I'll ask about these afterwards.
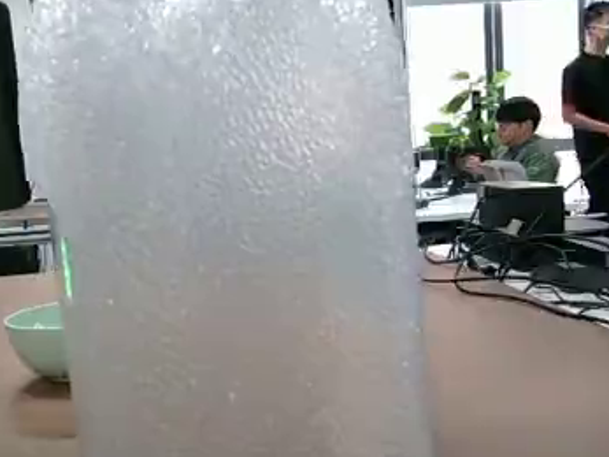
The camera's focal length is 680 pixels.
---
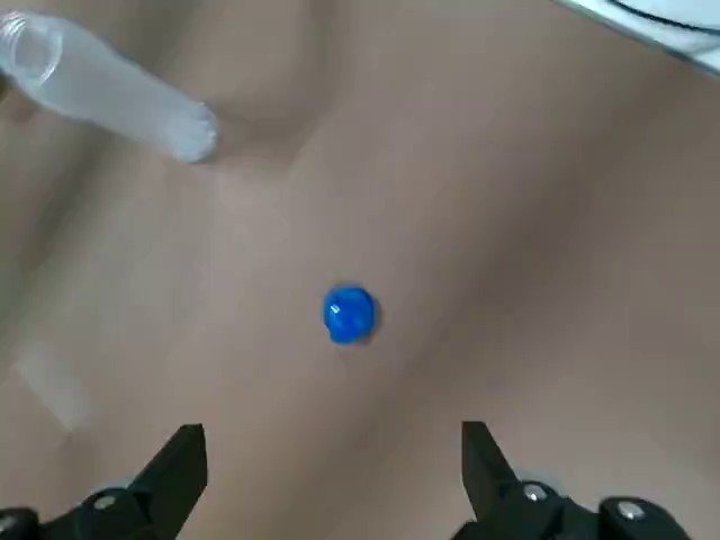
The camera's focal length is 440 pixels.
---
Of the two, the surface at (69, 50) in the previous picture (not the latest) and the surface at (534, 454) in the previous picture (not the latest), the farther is the surface at (534, 454) in the previous picture (not the latest).
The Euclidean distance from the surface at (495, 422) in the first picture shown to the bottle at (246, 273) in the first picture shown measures 37.3 cm.
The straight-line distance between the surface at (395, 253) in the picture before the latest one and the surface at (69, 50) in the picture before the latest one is 7.6 cm.
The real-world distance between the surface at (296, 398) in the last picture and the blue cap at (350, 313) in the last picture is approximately 14.5 cm.
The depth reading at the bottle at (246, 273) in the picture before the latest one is 12.8 cm.
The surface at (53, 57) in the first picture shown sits 13.0 cm from the camera.
